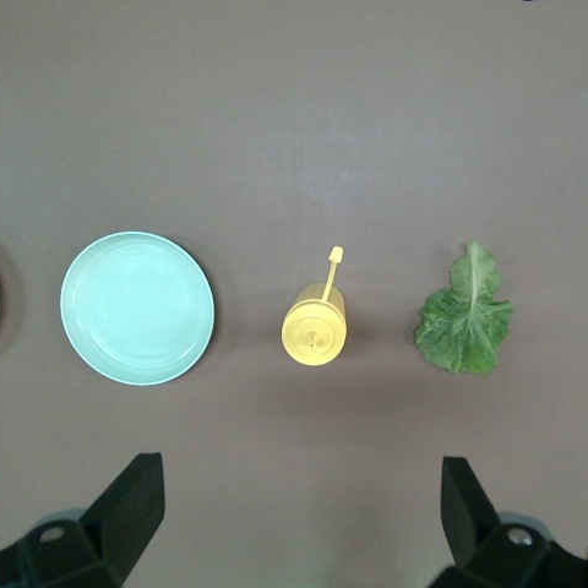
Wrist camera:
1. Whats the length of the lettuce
151 mm
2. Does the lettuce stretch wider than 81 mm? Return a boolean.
true
